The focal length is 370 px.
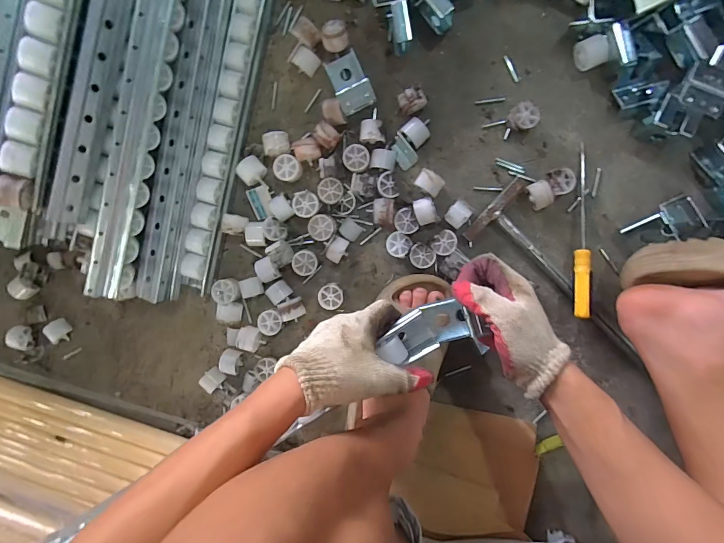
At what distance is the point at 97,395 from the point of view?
624 millimetres

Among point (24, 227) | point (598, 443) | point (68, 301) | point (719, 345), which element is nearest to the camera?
point (598, 443)

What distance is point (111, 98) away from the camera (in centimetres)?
45.2

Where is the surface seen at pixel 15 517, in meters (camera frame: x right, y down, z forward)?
(-0.543, 0.385, 0.620)

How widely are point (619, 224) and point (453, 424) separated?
0.355 metres

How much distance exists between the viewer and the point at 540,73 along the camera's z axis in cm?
47.7

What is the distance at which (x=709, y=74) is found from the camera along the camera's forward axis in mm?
390

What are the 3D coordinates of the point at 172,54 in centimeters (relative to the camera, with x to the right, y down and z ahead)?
(-22.4, -25.9, 44.4)

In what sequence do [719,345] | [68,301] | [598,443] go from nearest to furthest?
[598,443]
[719,345]
[68,301]

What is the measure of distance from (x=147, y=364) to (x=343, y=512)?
49.2cm

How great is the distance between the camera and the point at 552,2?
0.463 meters

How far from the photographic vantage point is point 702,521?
26.7 centimetres

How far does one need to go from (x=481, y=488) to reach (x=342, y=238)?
39.9 cm

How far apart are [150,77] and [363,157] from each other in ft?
0.872

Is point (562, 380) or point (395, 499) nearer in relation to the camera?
point (562, 380)

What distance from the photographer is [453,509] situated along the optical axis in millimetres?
531

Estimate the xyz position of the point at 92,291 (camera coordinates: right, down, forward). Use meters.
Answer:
(-0.329, 0.024, 0.470)

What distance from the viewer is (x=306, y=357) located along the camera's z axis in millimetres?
343

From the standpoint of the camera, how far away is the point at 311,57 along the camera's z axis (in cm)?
49.4

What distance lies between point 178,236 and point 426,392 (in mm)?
384

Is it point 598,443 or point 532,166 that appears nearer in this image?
point 598,443

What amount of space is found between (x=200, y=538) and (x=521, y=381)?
293 mm

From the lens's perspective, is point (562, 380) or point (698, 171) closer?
point (562, 380)
